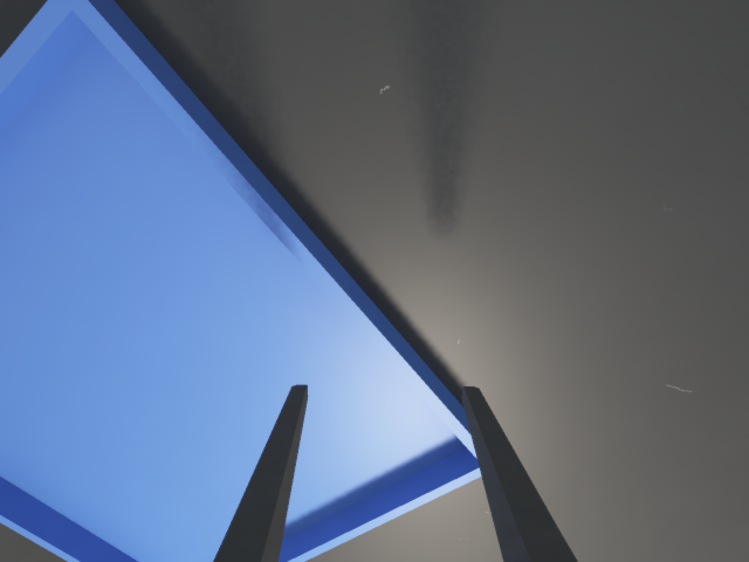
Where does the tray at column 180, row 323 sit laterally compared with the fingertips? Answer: Left 9.7 cm
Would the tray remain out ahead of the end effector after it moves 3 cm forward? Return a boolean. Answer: True
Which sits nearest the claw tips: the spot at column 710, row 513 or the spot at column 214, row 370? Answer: The spot at column 214, row 370
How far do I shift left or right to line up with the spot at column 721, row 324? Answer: Right 16.5 cm
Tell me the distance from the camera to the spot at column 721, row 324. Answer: 20.2 cm
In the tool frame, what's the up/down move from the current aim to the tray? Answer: Up 0.1 cm
